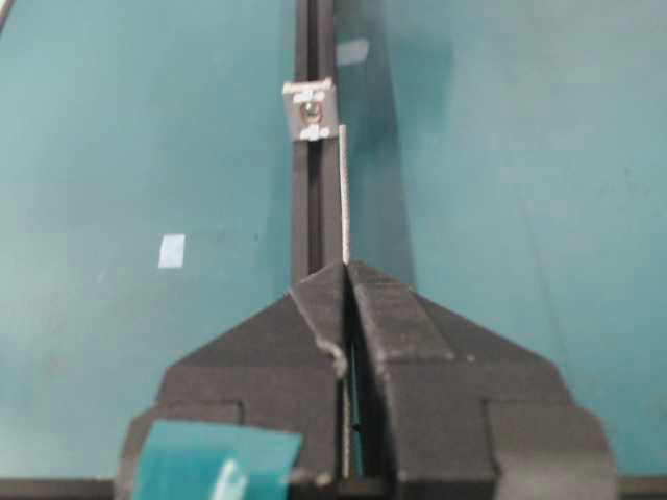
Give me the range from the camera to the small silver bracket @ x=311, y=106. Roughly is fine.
About 0.27 metres
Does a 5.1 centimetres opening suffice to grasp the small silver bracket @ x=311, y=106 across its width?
Yes
